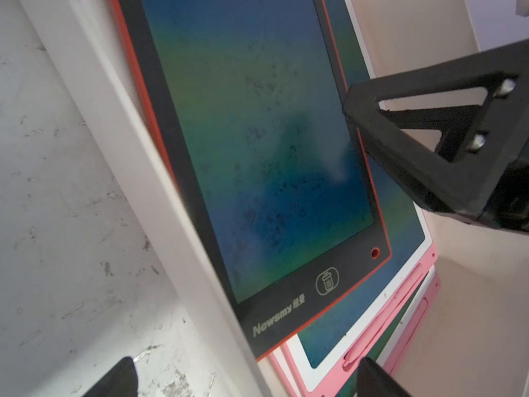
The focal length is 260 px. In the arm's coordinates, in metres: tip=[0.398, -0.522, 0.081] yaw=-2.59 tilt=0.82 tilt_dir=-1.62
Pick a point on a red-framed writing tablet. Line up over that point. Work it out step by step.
Red-framed writing tablet: at (267, 159)
Where the gripper would land: (202, 341)
Error right in the picture ≈ 0.012 m
Error up in the picture ≈ 0.083 m
Picture right, in the arm's axes = (cos(yaw), sin(yaw)) = (cos(-2.59), sin(-2.59)) = (-0.852, -0.524)
Picture up, in the arm's axes = (-sin(yaw), cos(yaw)) = (0.524, -0.852)
Move = error right · picture right + error up · picture up = 0.012 · (-0.852, -0.524) + 0.083 · (0.524, -0.852) = (0.033, -0.077) m
Goal = tip + move = (0.398, -0.522) + (0.033, -0.077) = (0.431, -0.599) m
Distance to move = √(0.033² + (-0.077)²) = 0.084 m
Already lined up (within 0.02 m)? 0.084 ≥ 0.02, so no
